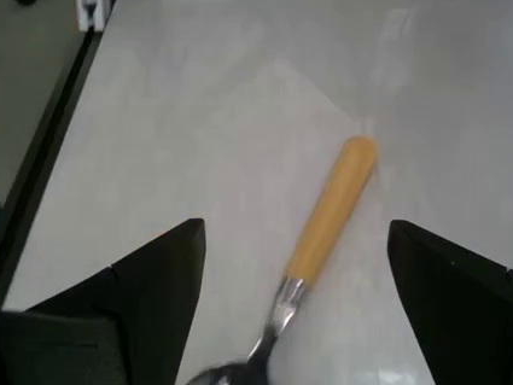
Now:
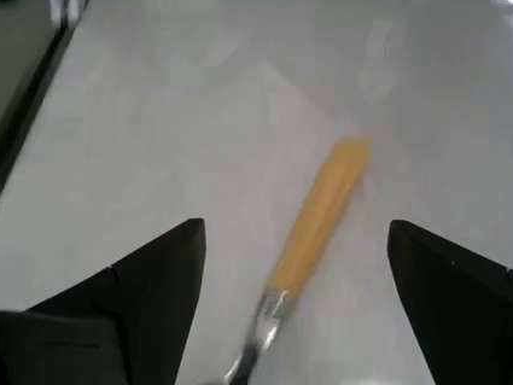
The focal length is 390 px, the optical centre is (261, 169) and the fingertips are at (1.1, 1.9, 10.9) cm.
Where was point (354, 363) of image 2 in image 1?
[369, 348]
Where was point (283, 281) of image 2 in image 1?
[298, 270]
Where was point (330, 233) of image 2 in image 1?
[342, 226]
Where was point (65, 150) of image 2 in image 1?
[97, 150]
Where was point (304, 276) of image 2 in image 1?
[318, 266]
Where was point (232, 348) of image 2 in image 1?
[254, 330]
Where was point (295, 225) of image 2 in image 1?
[310, 217]
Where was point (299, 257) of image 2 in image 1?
[315, 247]
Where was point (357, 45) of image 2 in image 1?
[371, 41]
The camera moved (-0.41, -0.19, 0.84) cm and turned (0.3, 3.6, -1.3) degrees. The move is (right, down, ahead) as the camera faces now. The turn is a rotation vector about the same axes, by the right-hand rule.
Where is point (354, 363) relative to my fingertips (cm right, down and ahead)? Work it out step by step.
Same point in image 1: (369, 348)
Lens distortion: small
With the camera's turn undone = (369, 348) rotated by (-0.3, -3.6, 1.3) degrees = (339, 350)
Shift in x = 339 - 354 = -15 px
Pixels from centre = 339 - 261 = 78 px
Depth = (focal length * move right - pixels from centre * move ahead) / shift = (390 * (-0.41) - 78 * 0.84) / (-15) = (-159.9 - 65.52) / (-15) = -225.42 / (-15) = 15.0 cm
Right of the camera = (x - centre x) * depth / focal length = (354 - 261) * 15.0 / 390 = 3.6 cm
Down from the camera = (y - centre y) * depth / focal length = (363 - 169) * 15.0 / 390 = 7.5 cm
From the fingertips = (right, down, depth) - fingertips = (3.6, 7.5, 15.0) - (1.1, 1.9, 10.9) = (2.5, 5.6, 4.1) cm
Between the fingers? no
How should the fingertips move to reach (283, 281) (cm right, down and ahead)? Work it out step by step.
Same point in image 1: (298, 270)
Lens distortion: small, but the point shifts too little to triangulate reliably
Depth by eye ≈ 16.0 cm
Right of the camera = (x - centre x) * depth / focal length = (283 - 261) * 16.0 / 390 = 0.9 cm
Down from the camera = (y - centre y) * depth / focal length = (281 - 169) * 16.0 / 390 = 4.6 cm
From the fingertips = (right, down, depth) - fingertips = (0.9, 4.6, 16.0) - (1.1, 1.9, 10.9) = (-0.2, 2.7, 5.1) cm
Between the fingers? no
